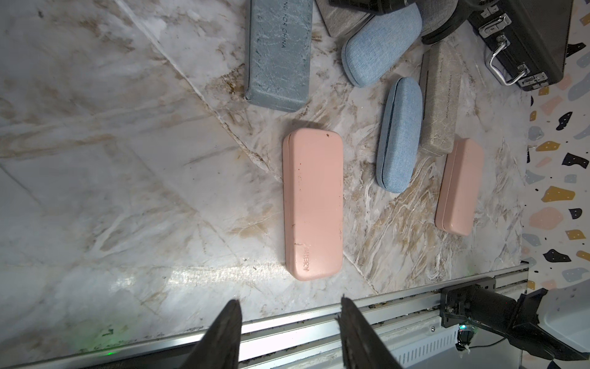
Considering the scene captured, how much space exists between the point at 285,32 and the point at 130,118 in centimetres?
16.4

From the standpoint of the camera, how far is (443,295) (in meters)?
0.390

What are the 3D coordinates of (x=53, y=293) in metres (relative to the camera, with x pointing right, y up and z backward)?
(-0.191, -0.077, -0.165)

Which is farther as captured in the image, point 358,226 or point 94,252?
point 358,226

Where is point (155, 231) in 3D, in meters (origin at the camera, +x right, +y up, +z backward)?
(-0.127, -0.036, -0.193)

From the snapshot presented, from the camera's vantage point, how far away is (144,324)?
0.192 metres

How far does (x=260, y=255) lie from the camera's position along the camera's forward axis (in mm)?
238

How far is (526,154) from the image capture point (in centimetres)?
53.7

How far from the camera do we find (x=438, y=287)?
392mm

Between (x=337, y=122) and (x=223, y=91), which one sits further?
(x=337, y=122)

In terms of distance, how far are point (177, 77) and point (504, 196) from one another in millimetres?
697

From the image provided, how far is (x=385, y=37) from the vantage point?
0.843 ft

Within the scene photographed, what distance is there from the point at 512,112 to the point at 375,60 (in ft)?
1.607

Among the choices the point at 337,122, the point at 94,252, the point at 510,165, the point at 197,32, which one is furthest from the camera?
the point at 510,165

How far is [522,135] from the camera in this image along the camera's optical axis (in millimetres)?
522

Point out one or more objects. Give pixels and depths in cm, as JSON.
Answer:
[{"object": "pink case", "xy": [312, 204], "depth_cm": 23.0}]

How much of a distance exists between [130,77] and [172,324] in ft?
0.717

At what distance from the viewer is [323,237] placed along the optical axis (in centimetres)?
23.8
